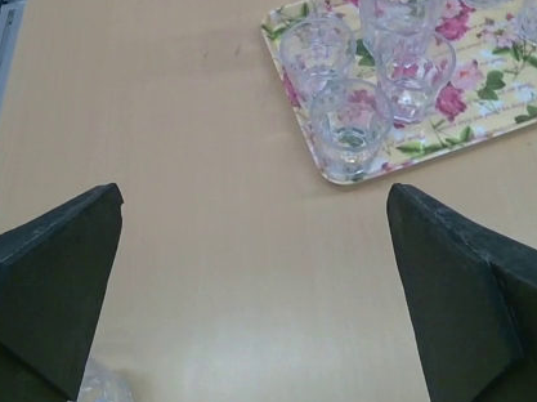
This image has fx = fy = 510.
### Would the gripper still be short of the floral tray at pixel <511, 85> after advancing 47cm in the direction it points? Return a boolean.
False

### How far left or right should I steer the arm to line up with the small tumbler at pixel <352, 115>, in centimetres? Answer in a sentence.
For the fingers to line up with the small tumbler at pixel <352, 115>, the hand should shift 7.9cm to the right.

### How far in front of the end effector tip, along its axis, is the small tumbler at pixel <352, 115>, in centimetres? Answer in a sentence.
To be level with the small tumbler at pixel <352, 115>, the gripper must still advance 22.8cm.

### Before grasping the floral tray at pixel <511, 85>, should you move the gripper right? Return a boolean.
True

